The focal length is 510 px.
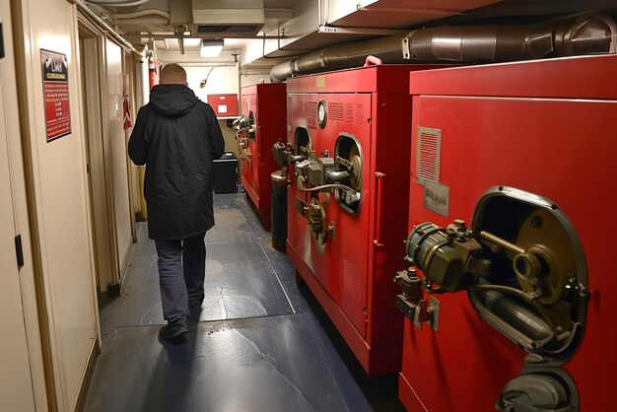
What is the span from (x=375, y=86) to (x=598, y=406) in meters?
1.54

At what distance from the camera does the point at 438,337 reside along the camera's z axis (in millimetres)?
1824

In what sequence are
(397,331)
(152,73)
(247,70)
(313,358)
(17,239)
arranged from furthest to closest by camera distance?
(247,70) > (152,73) > (313,358) > (397,331) > (17,239)

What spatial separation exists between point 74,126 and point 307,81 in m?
1.49

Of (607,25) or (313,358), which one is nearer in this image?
(607,25)

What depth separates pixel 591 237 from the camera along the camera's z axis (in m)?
1.09

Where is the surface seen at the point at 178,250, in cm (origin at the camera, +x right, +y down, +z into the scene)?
(-86, 30, 337)

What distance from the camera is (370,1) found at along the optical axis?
2455 mm

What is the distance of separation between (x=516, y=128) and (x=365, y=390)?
1821 millimetres

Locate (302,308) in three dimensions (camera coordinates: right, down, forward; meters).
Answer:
(-0.05, 0.75, 3.74)

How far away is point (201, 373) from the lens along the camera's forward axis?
2859 mm

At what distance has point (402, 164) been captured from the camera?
2.37 metres

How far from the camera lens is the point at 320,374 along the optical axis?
2861 millimetres

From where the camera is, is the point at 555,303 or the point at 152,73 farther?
the point at 152,73

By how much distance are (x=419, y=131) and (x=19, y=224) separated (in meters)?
1.45

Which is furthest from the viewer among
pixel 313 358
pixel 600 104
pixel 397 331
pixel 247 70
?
pixel 247 70

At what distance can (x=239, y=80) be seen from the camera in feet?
28.8

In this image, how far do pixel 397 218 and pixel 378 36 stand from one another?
2004 mm

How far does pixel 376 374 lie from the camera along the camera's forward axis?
2.54 m

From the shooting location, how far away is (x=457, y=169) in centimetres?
162

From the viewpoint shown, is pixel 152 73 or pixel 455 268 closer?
pixel 455 268

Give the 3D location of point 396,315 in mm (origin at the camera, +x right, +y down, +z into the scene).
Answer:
(435, 542, 2518)

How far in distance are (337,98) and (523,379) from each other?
1843mm
